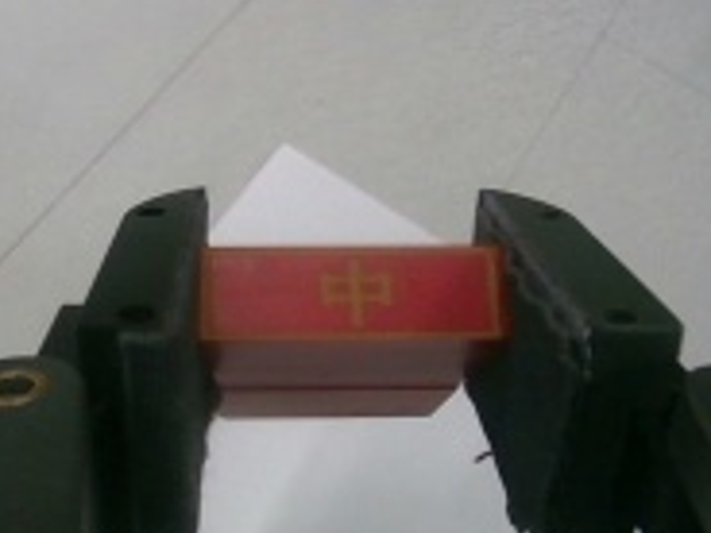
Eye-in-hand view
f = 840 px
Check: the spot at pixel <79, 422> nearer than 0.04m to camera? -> no
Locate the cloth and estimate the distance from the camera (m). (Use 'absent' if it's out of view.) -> absent
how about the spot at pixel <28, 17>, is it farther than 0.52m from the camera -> no
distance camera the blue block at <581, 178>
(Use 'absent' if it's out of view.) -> absent
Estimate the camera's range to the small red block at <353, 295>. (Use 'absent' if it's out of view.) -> Estimated at 0.099m.
